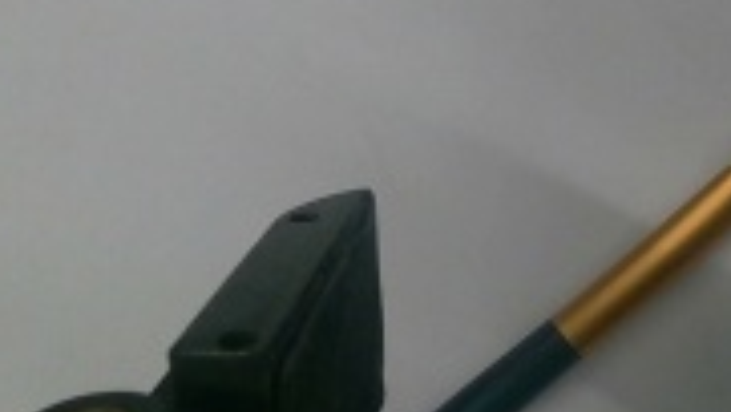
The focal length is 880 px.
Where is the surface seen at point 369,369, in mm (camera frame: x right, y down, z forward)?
(1, 18, 97)

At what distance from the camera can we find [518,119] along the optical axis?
0.135 metres

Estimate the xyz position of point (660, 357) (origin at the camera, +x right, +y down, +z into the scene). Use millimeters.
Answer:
(44, 23, 125)

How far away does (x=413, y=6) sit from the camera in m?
0.143

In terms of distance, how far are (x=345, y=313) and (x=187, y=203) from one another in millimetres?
69

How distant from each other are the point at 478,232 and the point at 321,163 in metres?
0.028

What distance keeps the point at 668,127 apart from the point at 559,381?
0.138 ft

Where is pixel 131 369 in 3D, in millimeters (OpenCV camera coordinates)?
(-36, 26, 152)

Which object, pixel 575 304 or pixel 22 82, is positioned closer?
pixel 575 304

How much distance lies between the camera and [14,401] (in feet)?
0.517

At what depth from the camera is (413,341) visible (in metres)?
0.137

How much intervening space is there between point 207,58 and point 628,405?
88 mm

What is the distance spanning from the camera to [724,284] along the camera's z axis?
4.84 inches

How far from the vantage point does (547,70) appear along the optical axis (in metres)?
0.135

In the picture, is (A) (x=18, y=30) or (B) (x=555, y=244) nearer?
(B) (x=555, y=244)

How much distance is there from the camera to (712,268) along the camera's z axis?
0.124 metres

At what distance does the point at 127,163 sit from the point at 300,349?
89 mm

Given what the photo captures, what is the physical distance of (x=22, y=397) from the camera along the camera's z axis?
6.19 inches

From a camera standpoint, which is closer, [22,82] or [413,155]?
[413,155]

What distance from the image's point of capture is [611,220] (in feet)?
0.424

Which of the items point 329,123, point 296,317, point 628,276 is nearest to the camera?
point 296,317

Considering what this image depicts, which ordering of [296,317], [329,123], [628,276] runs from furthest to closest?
[329,123]
[628,276]
[296,317]

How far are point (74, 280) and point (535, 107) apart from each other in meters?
0.081
